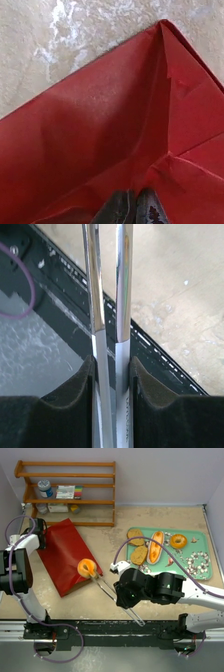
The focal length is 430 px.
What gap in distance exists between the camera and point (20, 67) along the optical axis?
0.165m

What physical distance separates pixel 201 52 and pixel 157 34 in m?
0.027

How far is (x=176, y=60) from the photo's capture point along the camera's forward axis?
17.9cm

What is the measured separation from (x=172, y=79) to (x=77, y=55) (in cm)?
3.9

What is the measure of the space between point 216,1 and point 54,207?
114mm

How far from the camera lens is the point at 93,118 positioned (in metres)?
0.178

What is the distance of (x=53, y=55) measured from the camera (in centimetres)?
16.9

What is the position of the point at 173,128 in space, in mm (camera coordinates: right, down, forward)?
(25, 7, 169)

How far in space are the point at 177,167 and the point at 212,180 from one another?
16 mm

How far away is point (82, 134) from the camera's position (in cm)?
17.8

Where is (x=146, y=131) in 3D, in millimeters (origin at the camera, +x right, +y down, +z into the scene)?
(15, 8, 181)

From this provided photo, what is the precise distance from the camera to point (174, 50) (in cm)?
18.0

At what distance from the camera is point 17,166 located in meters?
0.170

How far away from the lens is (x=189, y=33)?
0.626 feet

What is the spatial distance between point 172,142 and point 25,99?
5.9 centimetres

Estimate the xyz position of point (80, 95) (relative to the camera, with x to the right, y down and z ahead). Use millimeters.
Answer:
(-12, -6, 174)

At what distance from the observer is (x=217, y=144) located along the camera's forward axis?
0.173 meters

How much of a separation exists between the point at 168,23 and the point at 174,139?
0.164 feet
